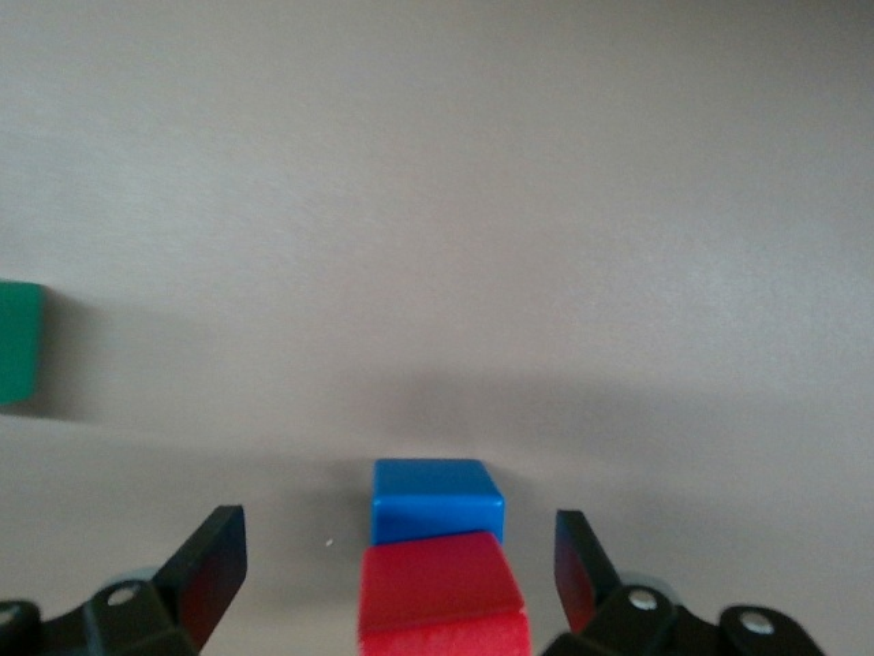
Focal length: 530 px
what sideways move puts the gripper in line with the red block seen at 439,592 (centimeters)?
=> right: 1.0 centimeters
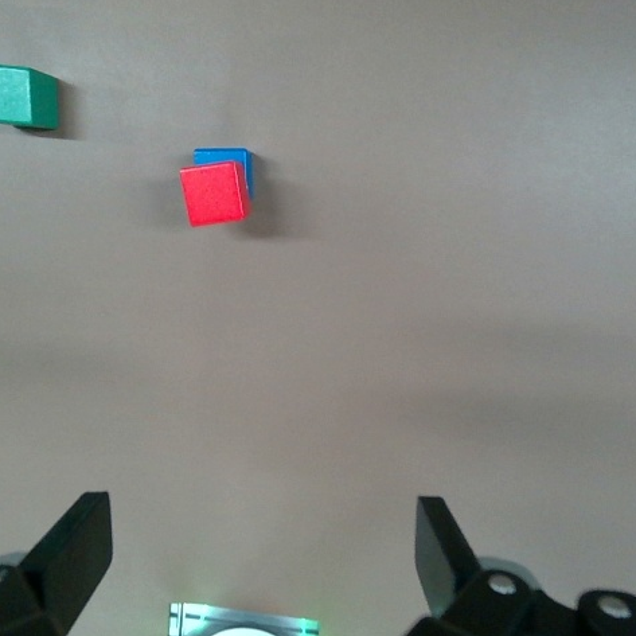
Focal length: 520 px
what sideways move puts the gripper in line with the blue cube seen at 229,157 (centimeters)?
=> left: 5.5 centimeters
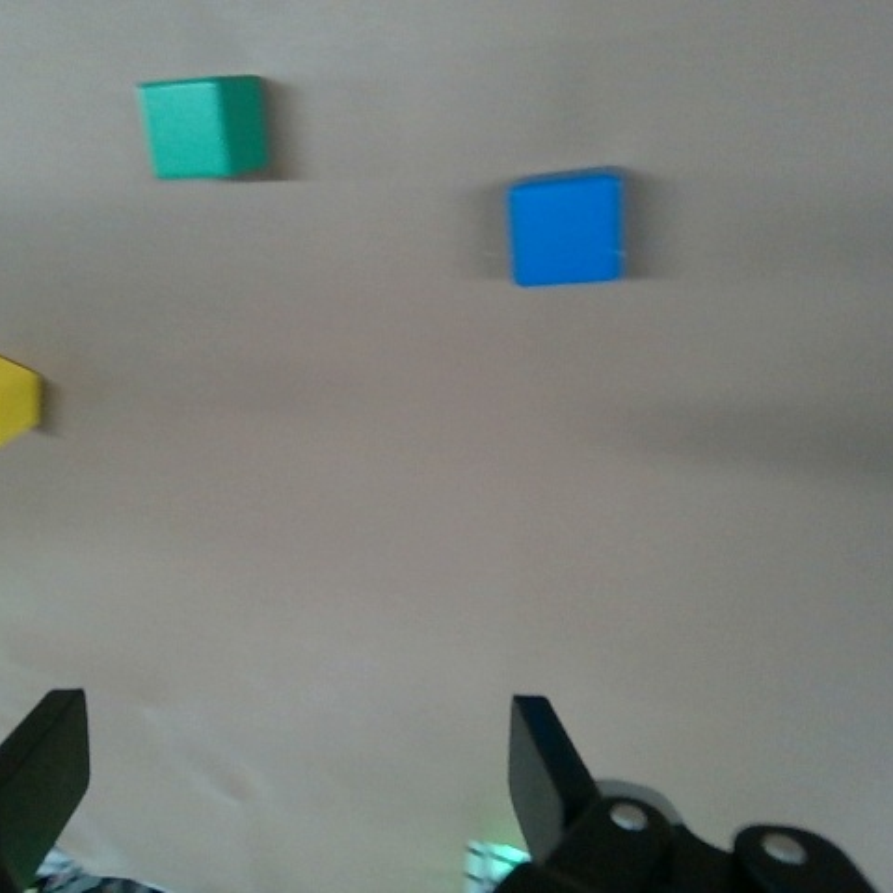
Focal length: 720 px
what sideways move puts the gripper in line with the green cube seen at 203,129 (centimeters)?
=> left: 6.7 centimeters
